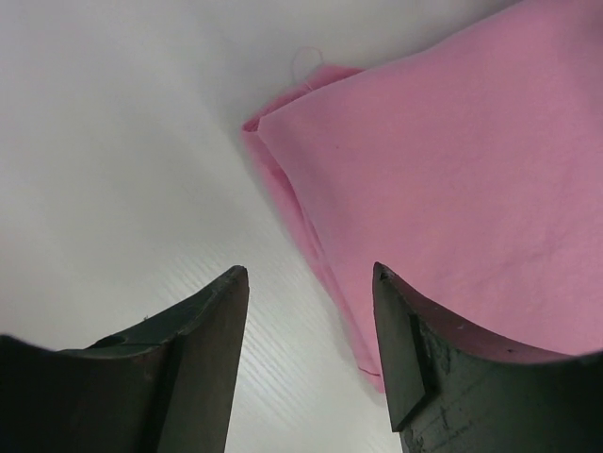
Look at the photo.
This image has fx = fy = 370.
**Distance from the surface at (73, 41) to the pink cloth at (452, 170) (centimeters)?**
22.2 cm

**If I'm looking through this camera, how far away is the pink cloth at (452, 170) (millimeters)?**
214 mm

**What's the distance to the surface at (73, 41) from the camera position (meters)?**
0.196 m

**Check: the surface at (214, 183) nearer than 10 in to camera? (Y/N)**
Y

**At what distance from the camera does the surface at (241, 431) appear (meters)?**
0.256 m

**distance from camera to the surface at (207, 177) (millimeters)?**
215 mm

